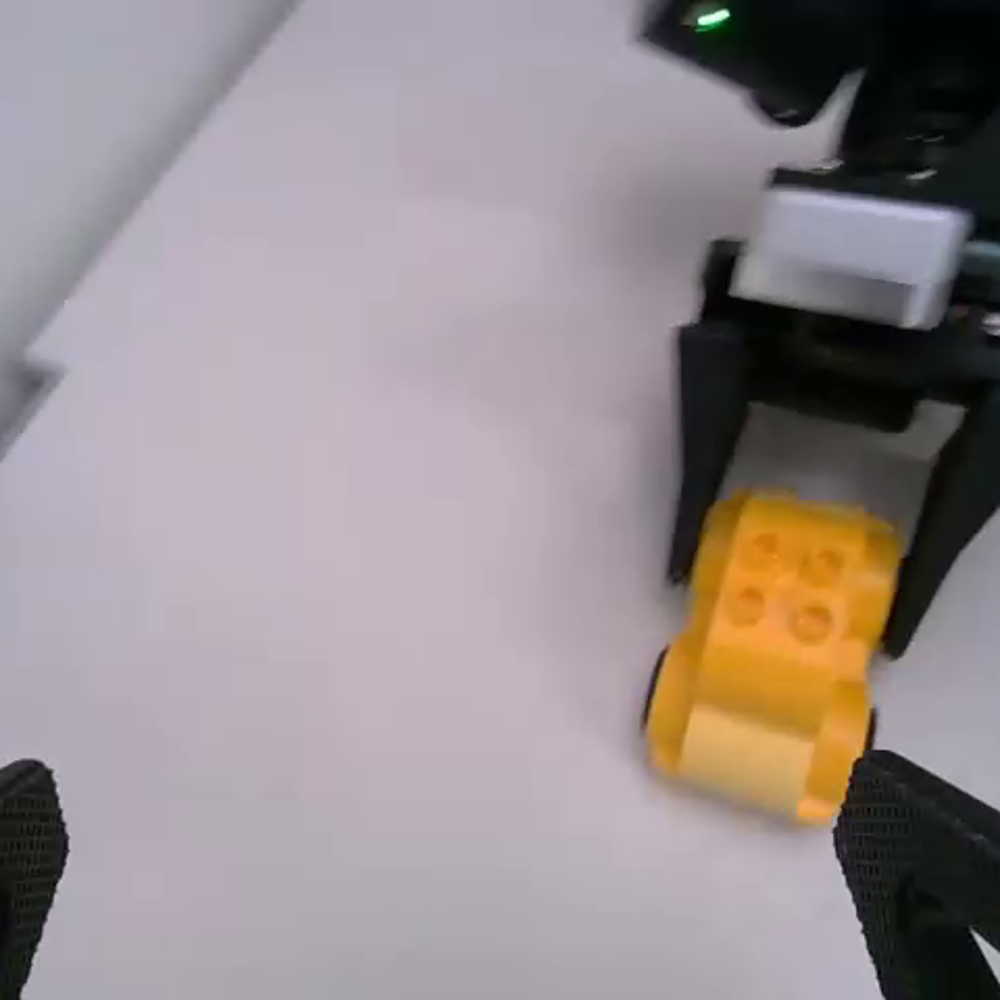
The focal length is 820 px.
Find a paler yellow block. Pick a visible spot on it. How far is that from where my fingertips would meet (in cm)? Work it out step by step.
Where the fingertips would meet: at (453, 803), depth ≈ 9.5 cm
Paler yellow block: at (761, 717), depth ≈ 22.0 cm
Ahead = object depth - fingertip depth = 22.0 - 9.5 = 12.5 cm
Right of the fingertips ≈ 8.4 cm
Down from the fingertips ≈ 2.2 cm
Total distance = √(ahead² + right² + down²) = √(12.5² + 8.4² + 2.2²) = 15.2 cm
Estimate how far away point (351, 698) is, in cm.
28.1
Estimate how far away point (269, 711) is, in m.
0.28
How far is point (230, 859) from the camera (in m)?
0.26
